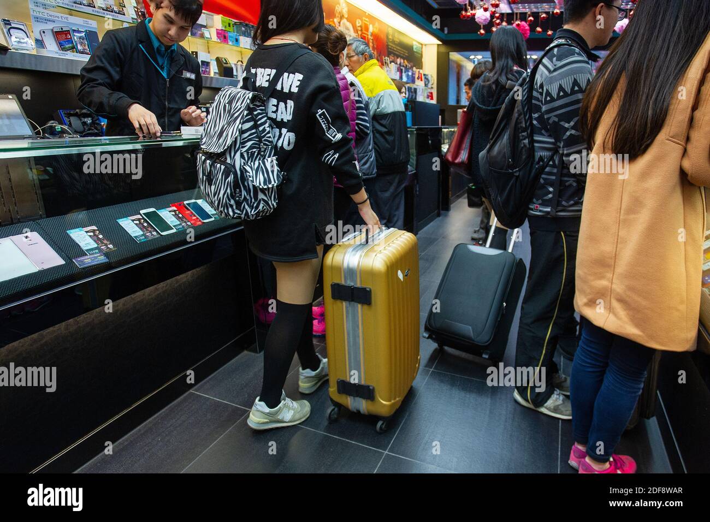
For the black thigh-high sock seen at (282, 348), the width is 0.1 m.
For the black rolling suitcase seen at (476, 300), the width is 0.3 m.
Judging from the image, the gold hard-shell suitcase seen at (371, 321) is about 0.6 m long.
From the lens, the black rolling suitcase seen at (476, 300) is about 2.2 m away.
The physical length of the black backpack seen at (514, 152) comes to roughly 0.6 m.
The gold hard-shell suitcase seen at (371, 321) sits 1.8 m from the camera.
